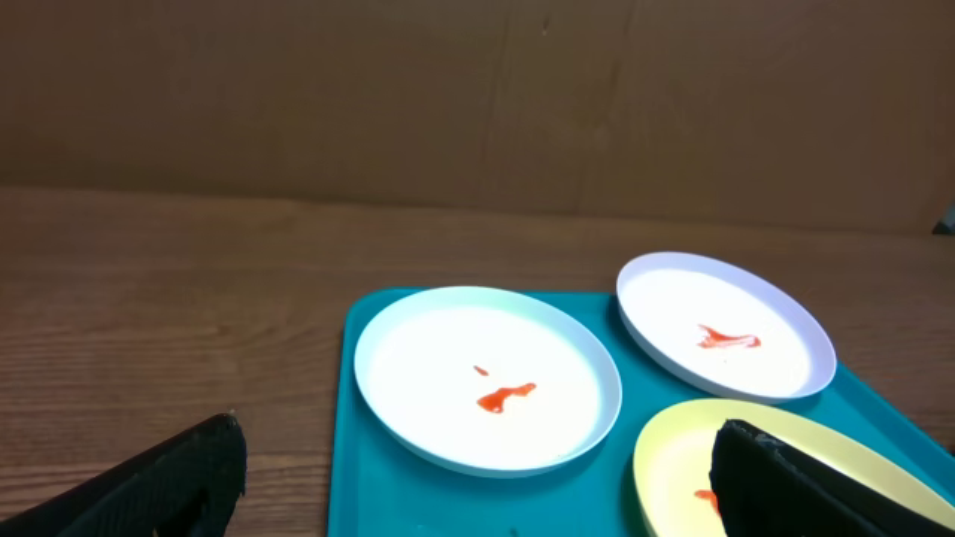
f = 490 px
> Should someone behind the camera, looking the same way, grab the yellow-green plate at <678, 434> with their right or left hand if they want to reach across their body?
left
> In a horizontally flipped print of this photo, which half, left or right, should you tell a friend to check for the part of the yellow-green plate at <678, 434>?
left
